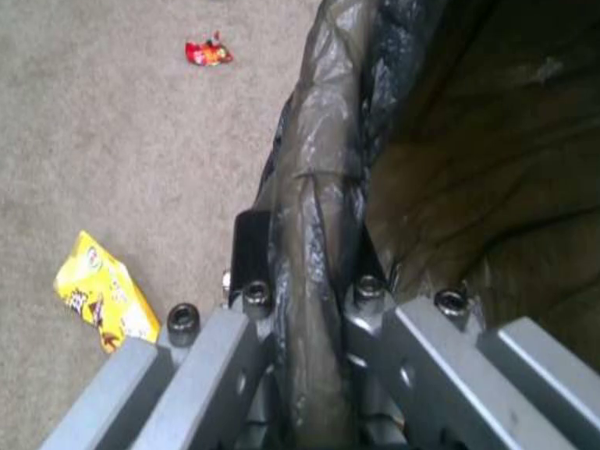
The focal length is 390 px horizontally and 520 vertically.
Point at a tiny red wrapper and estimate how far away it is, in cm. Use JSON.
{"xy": [211, 53], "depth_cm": 69.6}
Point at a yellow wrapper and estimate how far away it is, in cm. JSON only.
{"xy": [94, 283], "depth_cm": 46.1}
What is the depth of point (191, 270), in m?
0.497
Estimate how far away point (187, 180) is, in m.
0.567
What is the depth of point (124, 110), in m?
0.623
